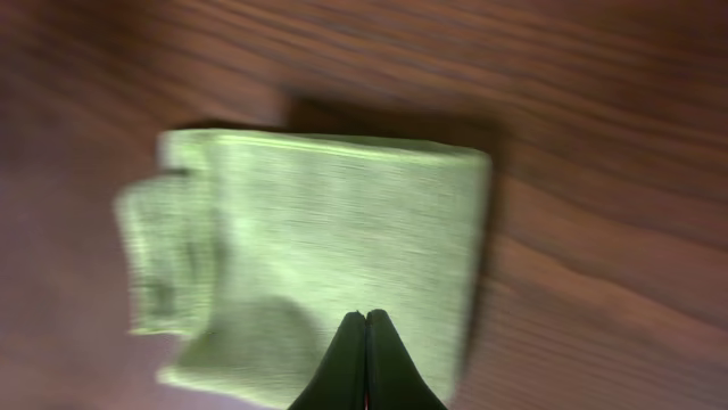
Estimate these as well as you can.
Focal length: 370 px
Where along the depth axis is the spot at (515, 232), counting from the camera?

6.4 inches

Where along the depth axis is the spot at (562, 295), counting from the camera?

6.4 inches

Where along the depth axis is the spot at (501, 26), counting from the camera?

5.8 inches

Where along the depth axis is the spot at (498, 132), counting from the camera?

6.1 inches

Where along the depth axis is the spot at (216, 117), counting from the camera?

7.4 inches

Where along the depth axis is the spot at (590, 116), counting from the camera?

5.7 inches

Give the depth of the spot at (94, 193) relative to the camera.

8.7 inches

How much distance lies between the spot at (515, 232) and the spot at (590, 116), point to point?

2.2 inches

